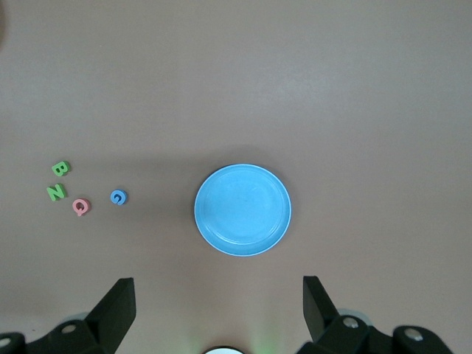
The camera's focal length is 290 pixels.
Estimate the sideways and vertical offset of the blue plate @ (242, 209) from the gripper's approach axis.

right by 1.0in, down by 2.2in

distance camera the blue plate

about 23.7in

